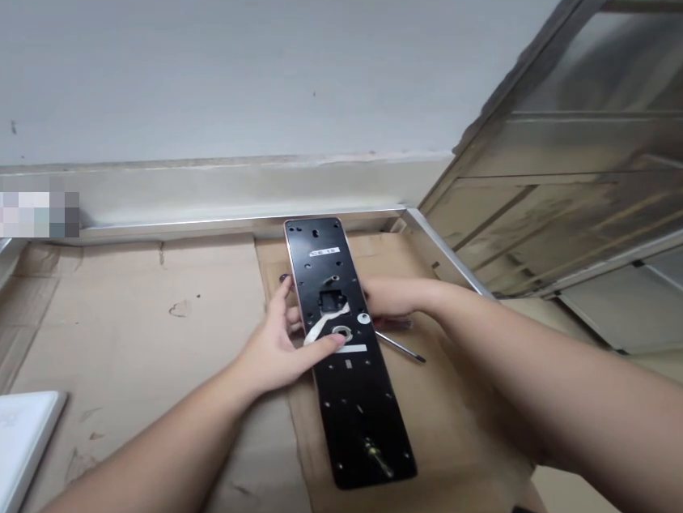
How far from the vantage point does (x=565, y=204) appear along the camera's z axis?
2.264ft

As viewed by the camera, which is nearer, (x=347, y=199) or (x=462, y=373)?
(x=462, y=373)

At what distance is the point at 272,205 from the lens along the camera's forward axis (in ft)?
1.258

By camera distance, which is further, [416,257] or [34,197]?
[416,257]

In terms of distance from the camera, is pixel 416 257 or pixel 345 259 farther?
pixel 416 257

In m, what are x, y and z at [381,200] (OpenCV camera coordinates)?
(0.065, -0.130, 0.467)

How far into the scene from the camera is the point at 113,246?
1.181ft

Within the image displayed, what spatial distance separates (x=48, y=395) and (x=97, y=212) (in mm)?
306

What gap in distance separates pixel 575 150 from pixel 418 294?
17.73 inches

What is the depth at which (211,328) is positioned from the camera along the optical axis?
0.330 m

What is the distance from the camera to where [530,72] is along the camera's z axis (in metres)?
0.343

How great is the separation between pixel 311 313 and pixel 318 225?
5.92 inches

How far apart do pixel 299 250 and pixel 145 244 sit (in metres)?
0.288

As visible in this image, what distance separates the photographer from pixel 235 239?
426 mm

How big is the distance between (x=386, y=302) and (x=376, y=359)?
0.081 meters

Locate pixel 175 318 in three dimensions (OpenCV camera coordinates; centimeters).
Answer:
(-23.9, 11.9, 32.5)

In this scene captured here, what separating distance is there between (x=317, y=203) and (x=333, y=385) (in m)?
0.331

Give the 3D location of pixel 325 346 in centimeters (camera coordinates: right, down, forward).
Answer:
(-1.8, 12.0, 26.2)

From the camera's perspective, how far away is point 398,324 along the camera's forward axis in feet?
1.278

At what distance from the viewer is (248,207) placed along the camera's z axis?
0.371 metres

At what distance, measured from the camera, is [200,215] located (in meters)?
0.349
